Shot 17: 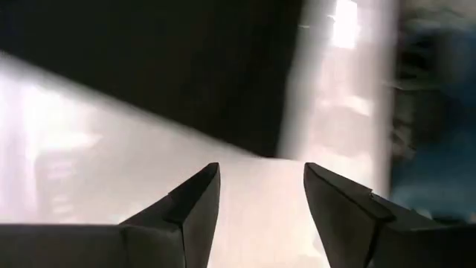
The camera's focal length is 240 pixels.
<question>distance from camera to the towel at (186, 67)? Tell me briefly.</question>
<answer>5.8 in, roughly.</answer>
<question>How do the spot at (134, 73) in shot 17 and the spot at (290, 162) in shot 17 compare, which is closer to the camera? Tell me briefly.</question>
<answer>The spot at (134, 73) in shot 17, it seems.</answer>
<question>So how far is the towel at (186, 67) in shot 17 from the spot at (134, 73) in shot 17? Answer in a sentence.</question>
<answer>That's roughly 1.2 in.</answer>
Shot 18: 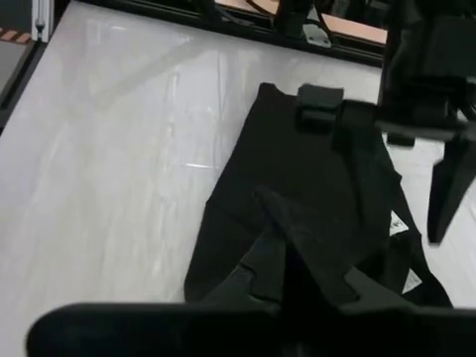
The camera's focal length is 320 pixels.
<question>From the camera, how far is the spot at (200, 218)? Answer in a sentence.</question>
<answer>I'd say 12.9 in.</answer>
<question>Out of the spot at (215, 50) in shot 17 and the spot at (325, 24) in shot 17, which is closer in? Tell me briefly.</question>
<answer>The spot at (215, 50) in shot 17.</answer>
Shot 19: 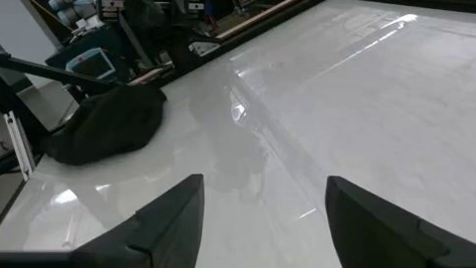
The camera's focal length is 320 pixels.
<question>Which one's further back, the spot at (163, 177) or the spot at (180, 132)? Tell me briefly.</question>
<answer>The spot at (180, 132), by depth.</answer>
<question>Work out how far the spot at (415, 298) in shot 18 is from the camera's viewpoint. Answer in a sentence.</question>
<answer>It's 12.5 in away.</answer>
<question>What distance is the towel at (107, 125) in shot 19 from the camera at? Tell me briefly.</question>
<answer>Depth: 19.2 in.</answer>
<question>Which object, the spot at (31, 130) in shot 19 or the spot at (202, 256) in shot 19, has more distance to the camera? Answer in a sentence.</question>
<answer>The spot at (31, 130) in shot 19 is deeper.</answer>
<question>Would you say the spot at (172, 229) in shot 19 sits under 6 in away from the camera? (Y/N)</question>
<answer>Y.</answer>
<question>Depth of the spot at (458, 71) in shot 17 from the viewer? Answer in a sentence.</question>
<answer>The camera is 7.7 in from the spot at (458, 71) in shot 17.</answer>
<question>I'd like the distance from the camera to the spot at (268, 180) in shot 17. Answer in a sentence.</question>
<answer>It's about 7.0 in away.</answer>
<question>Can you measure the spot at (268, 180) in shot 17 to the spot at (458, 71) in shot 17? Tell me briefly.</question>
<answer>Estimated: 7.1 in.</answer>
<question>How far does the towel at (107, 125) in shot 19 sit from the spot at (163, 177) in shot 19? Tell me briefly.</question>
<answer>About 6.0 in.</answer>
